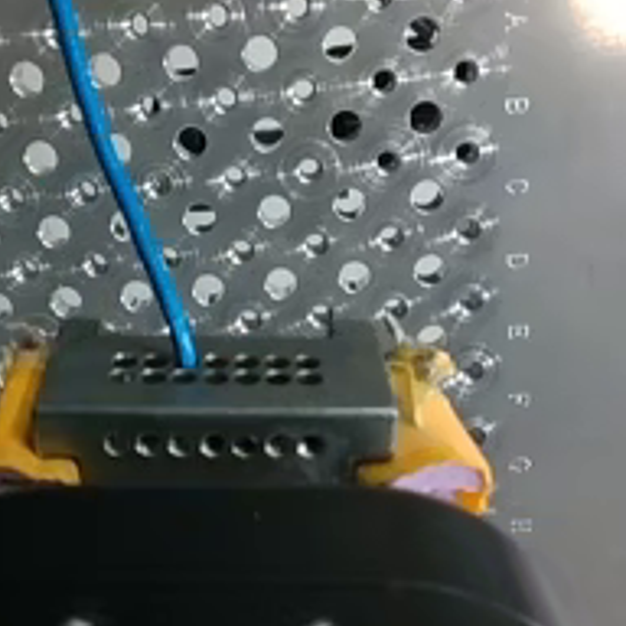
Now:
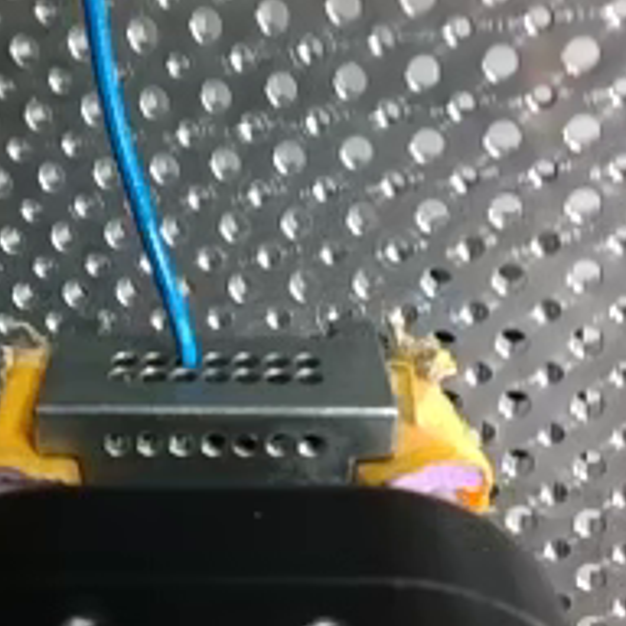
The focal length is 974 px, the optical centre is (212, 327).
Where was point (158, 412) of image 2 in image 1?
moved
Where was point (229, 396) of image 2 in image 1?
moved
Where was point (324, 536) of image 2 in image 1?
on the gripper
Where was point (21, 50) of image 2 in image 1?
out of view
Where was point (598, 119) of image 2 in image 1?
out of view
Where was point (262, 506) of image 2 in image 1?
on the gripper
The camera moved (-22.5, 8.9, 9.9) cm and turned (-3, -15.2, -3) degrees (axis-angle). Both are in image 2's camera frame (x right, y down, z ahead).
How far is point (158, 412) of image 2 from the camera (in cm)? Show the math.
Same point in image 1: it moved, so can't triangulate
Depth by eye ≈ 11.6 cm
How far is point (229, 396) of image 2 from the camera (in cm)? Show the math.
Same point in image 1: it moved, so can't triangulate
Depth by eye ≈ 11.8 cm
